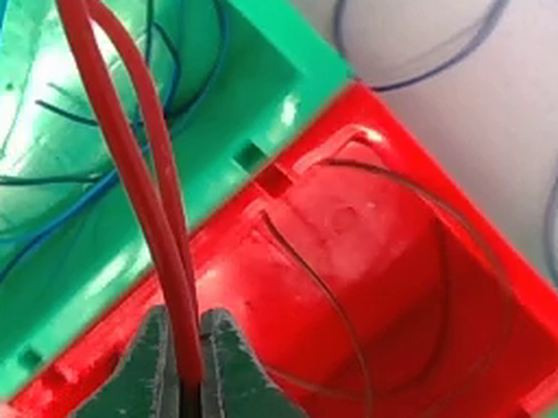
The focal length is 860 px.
Q: Depth reading at point (402,275)? In inches, please.
A: 13.1 in
Q: what depth is point (234,181) at
In inches, please.
A: 9.2 in
Q: Tell me how far into the scene point (9,5) sits, measured from the camera. In inches, please.
A: 11.1 in
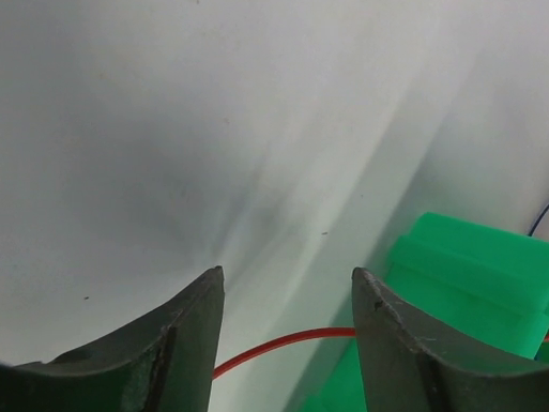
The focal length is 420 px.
Q: Depth reading at point (545,325)? In inches, please.
A: 5.4 in
Q: what depth is point (384,0) at
In inches, please.
A: 6.9 in
Q: Tell me how far into the scene point (82,169) sits, measured from the camera. In inches, please.
A: 5.1 in
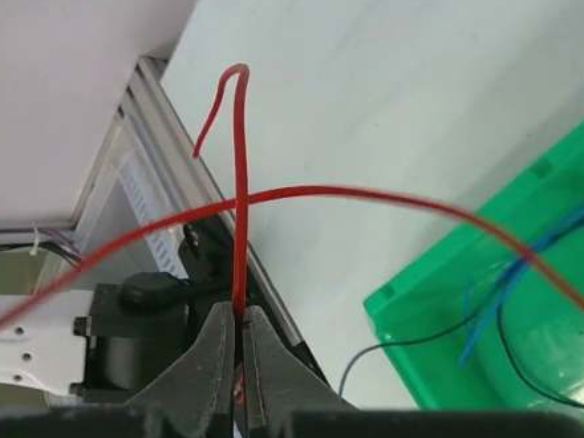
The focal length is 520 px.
Q: Depth reading at point (574,304)? In inches, please.
A: 10.6 in
Q: what depth is point (174,323) at
In inches, please.
A: 13.8 in
Q: Tell me how far into the scene point (55,320) sits, measured from the camera. In inches, please.
A: 12.9 in
